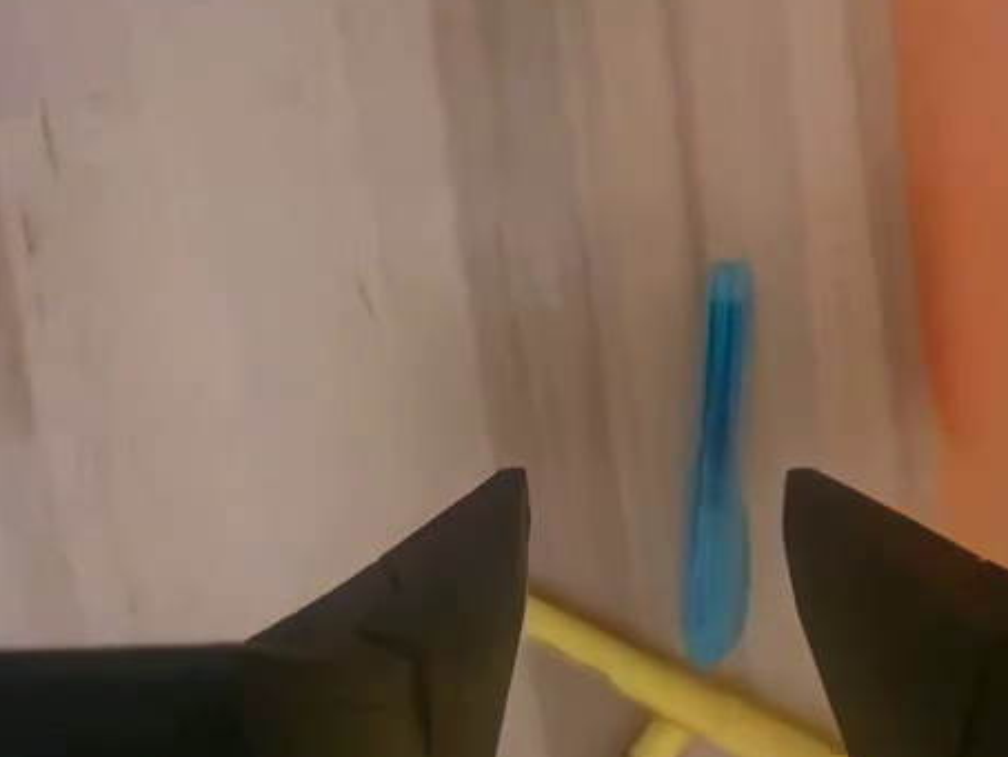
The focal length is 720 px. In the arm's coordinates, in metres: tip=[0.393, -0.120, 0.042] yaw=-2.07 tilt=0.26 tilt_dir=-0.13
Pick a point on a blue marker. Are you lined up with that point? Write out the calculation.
Blue marker: at (716, 460)
Spot straight below the gripper: (660, 430)
Error right in the picture ~ 0.012 m
Error up in the picture ~ -0.006 m
Picture right, in the arm's axes = (cos(yaw), sin(yaw)) = (cos(-2.07), sin(-2.07)) = (-0.479, -0.878)
Picture up, in the arm's axes = (-sin(yaw), cos(yaw)) = (0.878, -0.479)
Move = error right * picture right + error up * picture up = 0.012 * (-0.479, -0.878) + (-0.006) * (0.878, -0.479) = (-0.011, -0.008) m
Goal = tip + move = (0.393, -0.120) + (-0.011, -0.008) = (0.382, -0.128) m
Distance to move = sqrt((-0.011)**2 + (-0.008)**2) = 0.014 m
Lined up (within 0.02 m)? 0.014 < 0.02, so yes
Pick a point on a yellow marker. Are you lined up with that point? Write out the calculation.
Yellow marker: at (667, 689)
Spot straight below the gripper: (660, 430)
Error right in the picture ~ 0.002 m
Error up in the picture ~ -0.060 m
Picture right, in the arm's axes = (cos(yaw), sin(yaw)) = (cos(-2.07), sin(-2.07)) = (-0.479, -0.878)
Picture up, in the arm's axes = (-sin(yaw), cos(yaw)) = (0.878, -0.479)
Move = error right * picture right + error up * picture up = 0.002 * (-0.479, -0.878) + (-0.060) * (0.878, -0.479) = (-0.054, 0.027) m
Goal = tip + move = (0.393, -0.120) + (-0.054, 0.027) = (0.339, -0.093) m
Distance to move = sqrt((-0.054)**2 + 0.027**2) = 0.060 m
Lined up (within 0.02 m)? 0.060 >= 0.02, so no
